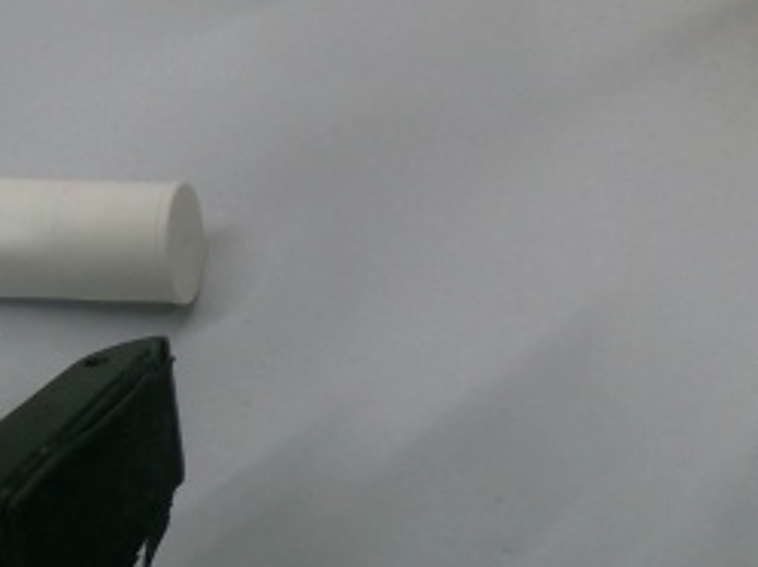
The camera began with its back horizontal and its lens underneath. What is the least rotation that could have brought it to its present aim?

31 degrees

